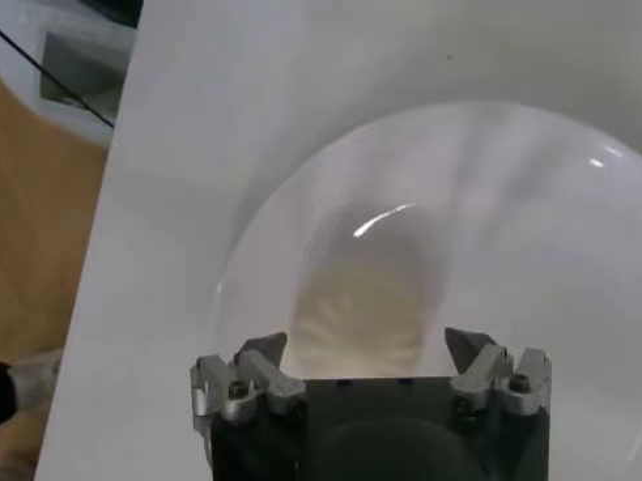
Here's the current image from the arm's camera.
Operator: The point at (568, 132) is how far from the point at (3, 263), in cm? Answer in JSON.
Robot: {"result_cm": 132.8}
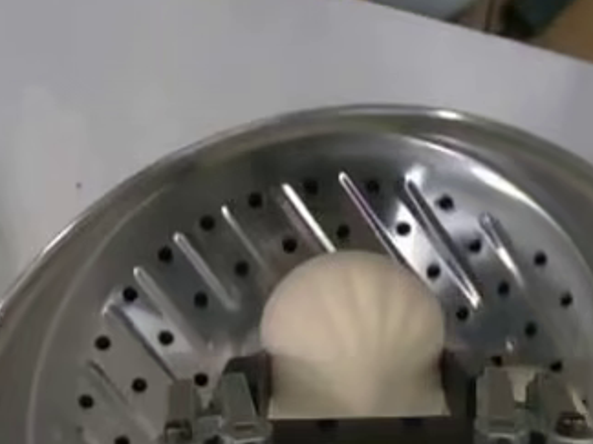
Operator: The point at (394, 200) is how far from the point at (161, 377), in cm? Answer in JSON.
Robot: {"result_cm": 12.4}
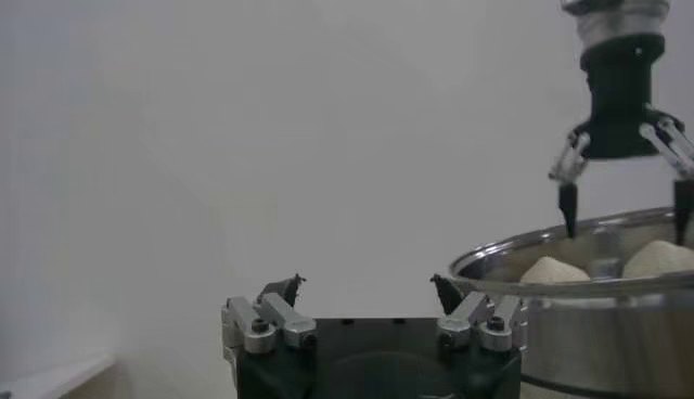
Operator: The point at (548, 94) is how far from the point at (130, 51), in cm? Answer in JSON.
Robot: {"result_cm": 77.3}
